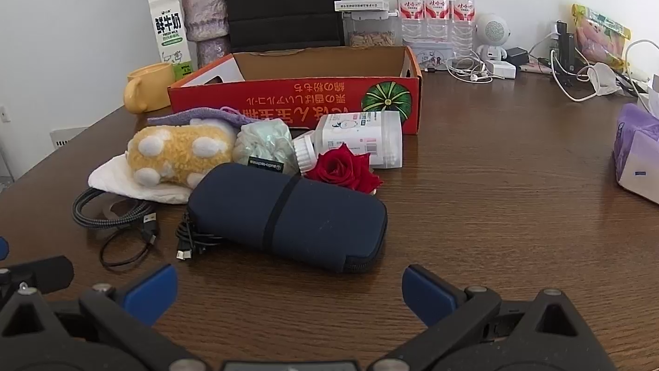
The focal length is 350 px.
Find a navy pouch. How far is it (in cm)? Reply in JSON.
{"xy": [291, 212], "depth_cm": 22.7}
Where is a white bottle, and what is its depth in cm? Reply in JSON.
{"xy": [356, 140], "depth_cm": 31.0}
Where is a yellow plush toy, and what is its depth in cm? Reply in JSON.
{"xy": [179, 154], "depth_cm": 29.8}
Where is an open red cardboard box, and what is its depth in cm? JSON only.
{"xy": [291, 95], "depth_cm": 39.7}
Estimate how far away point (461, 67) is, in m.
0.636
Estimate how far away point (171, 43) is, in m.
0.732
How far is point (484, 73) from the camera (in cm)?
58.9
